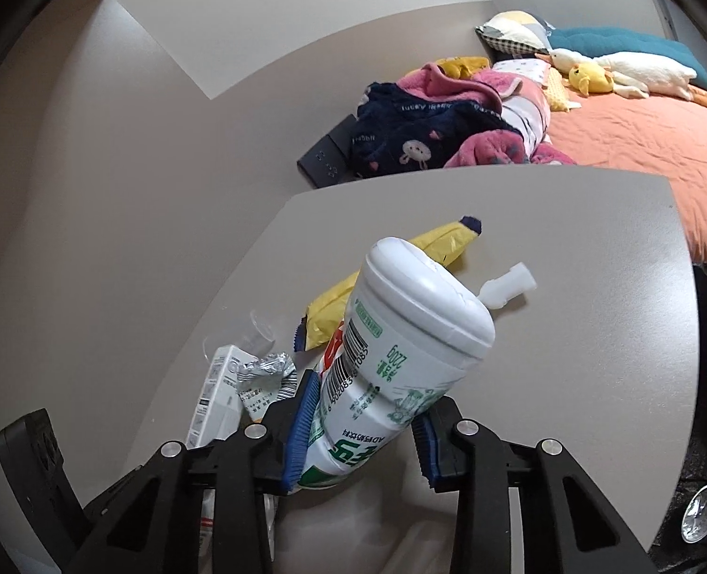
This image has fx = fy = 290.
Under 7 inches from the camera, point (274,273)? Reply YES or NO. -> NO
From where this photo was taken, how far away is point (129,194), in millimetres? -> 283 millimetres
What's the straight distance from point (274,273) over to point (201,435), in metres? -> 0.209 metres
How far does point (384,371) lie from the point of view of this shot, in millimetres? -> 77 millimetres
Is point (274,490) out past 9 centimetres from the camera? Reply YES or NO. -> NO
